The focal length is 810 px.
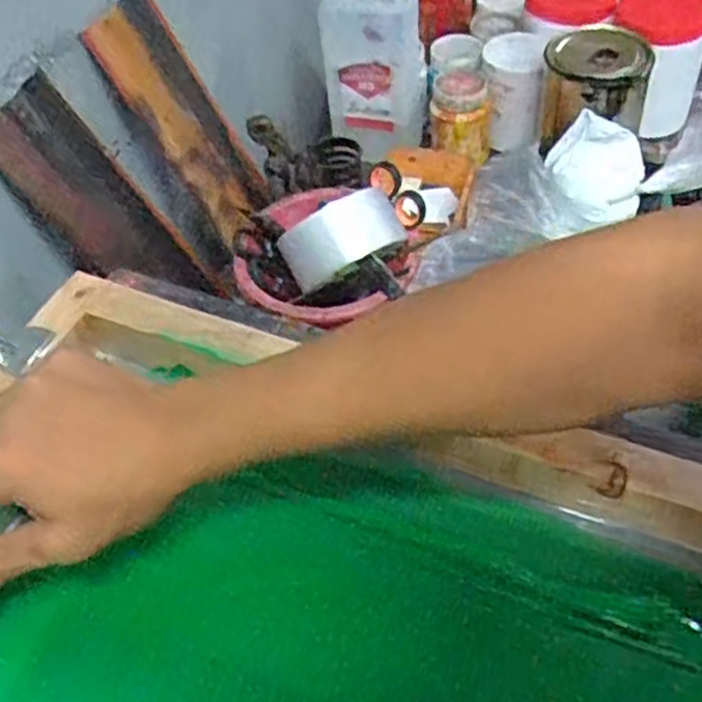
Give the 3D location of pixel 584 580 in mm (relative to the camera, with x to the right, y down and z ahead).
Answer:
(126, 123, 436)

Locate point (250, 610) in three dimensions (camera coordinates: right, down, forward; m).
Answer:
(-0.055, 0.141, 0.448)

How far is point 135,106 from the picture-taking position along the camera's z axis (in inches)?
27.36

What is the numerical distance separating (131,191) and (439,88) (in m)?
0.36

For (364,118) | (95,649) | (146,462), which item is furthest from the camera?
(364,118)

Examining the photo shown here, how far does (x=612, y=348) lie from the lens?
1.002ft

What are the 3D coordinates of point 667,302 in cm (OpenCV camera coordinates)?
(11.5, -1.8, 28.8)

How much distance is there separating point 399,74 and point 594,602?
1.968ft

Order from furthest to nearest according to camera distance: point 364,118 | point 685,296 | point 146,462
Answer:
point 364,118, point 146,462, point 685,296

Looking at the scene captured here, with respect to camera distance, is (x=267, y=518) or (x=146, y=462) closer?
(x=146, y=462)

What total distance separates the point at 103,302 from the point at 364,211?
20.6 cm

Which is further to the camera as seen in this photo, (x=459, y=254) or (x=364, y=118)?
(x=364, y=118)

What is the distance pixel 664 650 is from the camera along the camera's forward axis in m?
0.41

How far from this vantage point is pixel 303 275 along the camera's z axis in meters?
0.63

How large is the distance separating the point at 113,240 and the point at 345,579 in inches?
14.05

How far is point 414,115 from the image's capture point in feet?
2.87

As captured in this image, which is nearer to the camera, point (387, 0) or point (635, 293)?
point (635, 293)

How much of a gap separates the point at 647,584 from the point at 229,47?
2.358ft

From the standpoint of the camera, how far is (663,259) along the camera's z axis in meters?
0.29

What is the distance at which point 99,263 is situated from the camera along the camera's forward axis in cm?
66.3

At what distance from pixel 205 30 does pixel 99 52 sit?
0.26 m

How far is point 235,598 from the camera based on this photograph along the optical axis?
17.72 inches

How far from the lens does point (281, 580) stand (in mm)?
455
